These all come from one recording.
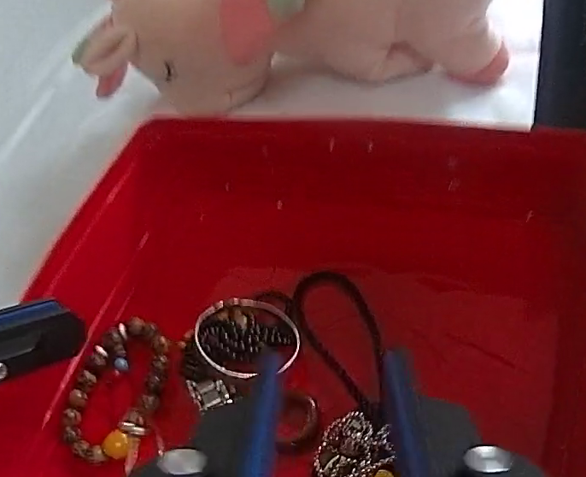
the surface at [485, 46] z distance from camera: 31.5 centimetres
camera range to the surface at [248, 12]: 28.7 centimetres
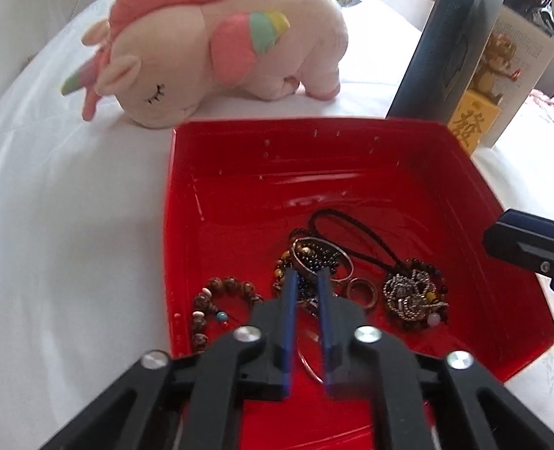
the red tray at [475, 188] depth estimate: 21.9 centimetres
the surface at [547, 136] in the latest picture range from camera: 112.5 centimetres
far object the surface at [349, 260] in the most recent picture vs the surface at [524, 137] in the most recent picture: the surface at [524, 137] in the most recent picture
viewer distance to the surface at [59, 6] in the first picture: 117.9 centimetres
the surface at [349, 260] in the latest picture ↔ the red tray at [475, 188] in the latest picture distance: 13.0 centimetres
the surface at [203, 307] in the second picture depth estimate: 19.1 centimetres
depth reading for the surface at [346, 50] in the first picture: 33.5 centimetres
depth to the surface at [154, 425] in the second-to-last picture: 24.0 centimetres
